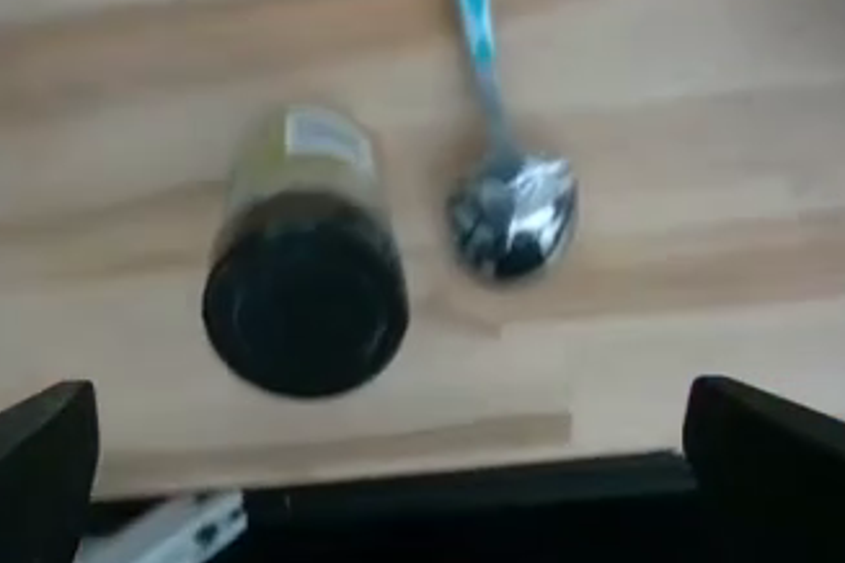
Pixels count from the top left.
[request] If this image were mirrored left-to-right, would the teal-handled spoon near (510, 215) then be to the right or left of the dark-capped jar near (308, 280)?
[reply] left
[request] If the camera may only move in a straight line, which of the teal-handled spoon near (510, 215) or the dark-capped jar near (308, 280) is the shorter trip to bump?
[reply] the dark-capped jar
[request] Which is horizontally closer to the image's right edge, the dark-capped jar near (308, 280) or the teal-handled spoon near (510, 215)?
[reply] the teal-handled spoon
